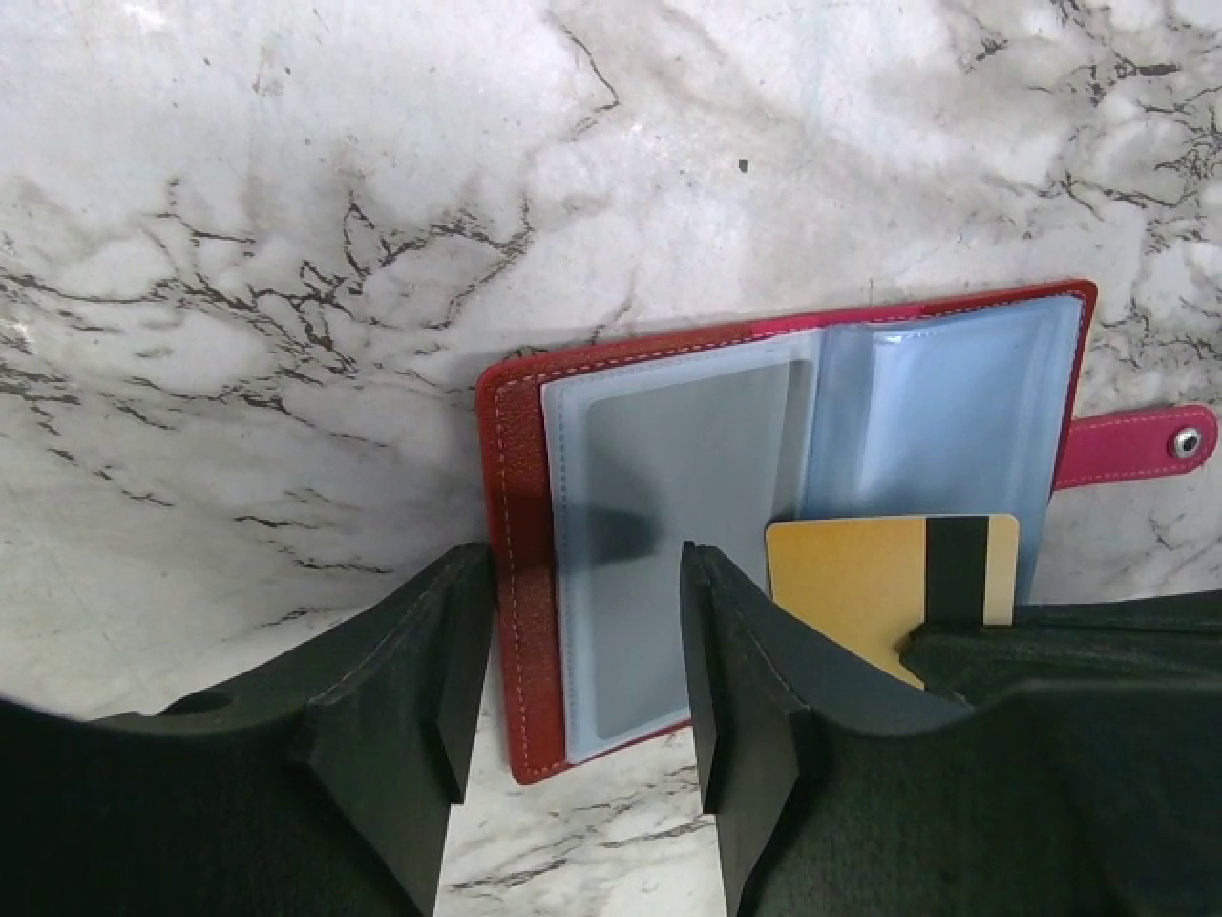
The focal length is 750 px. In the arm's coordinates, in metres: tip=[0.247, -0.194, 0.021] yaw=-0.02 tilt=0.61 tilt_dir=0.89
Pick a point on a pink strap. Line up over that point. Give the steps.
Pink strap: pixel (1165, 440)
Where the gripper would land: (577, 555)
Gap right in the image ~ 0.184 m
Gap up in the image ~ -0.002 m
Image right, in the arm's axes = (cos(yaw), sin(yaw)) = (cos(-0.02), sin(-0.02)) = (1.000, -0.020)
Image up, in the arm's axes = (-sin(yaw), cos(yaw)) = (0.020, 1.000)
Move = gap right * image right + gap up * image up = 0.184 * (1.000, -0.020) + (-0.002) * (0.020, 1.000) = (0.184, -0.006) m
New position = tip + move = (0.247, -0.194) + (0.184, -0.006) = (0.431, -0.200) m
Distance to move = sqrt(0.184**2 + (-0.006)**2) = 0.184 m
Already lined up (within 0.02 m)? 0.184 >= 0.02, so no
